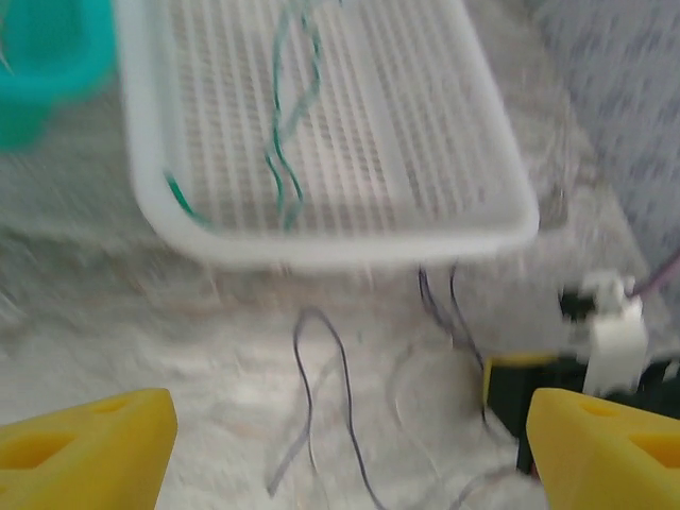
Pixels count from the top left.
Does the left side of the frame lie nearer to the teal basket seen at x=57, y=41 than the right side does? Yes.
Suppose the left side of the image were blacked out. Would the part of the teal basket seen at x=57, y=41 be hidden? Yes.
